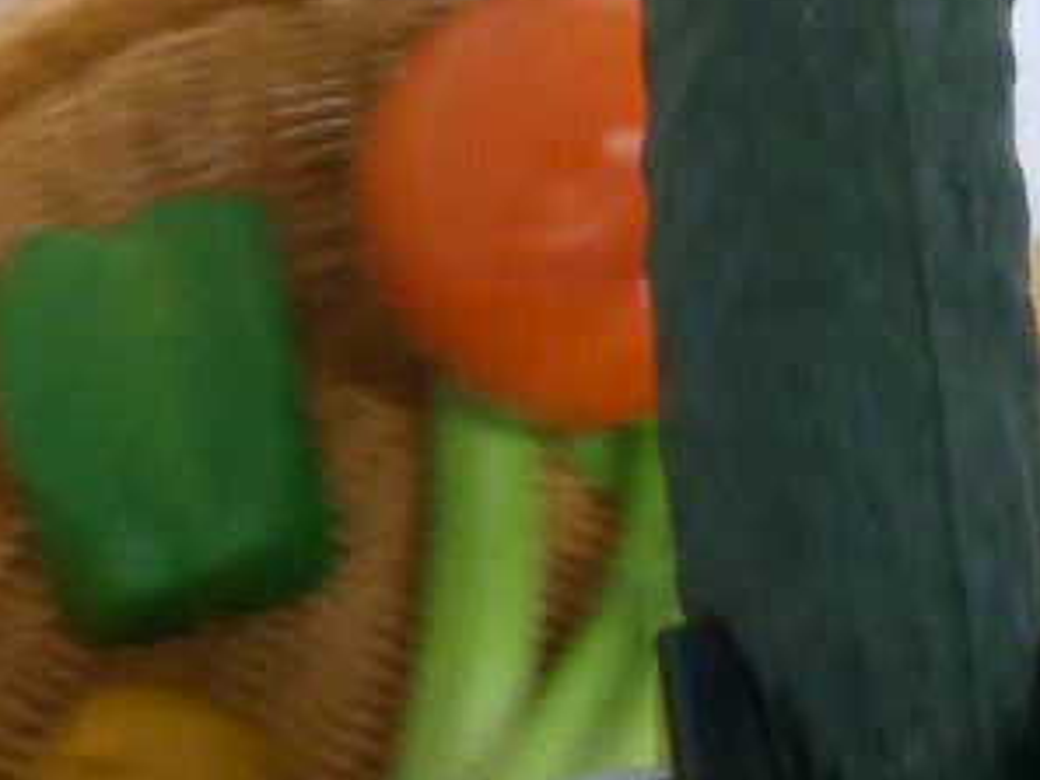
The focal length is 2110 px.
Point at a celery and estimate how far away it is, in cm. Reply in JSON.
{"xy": [516, 606], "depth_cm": 44.2}
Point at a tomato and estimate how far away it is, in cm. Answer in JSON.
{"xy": [516, 201], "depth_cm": 39.8}
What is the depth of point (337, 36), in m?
0.456
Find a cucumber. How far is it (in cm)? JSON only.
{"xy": [842, 295], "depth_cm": 18.8}
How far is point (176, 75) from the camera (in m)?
0.453
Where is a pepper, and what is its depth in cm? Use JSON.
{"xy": [155, 407], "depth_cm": 40.9}
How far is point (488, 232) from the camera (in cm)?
40.0
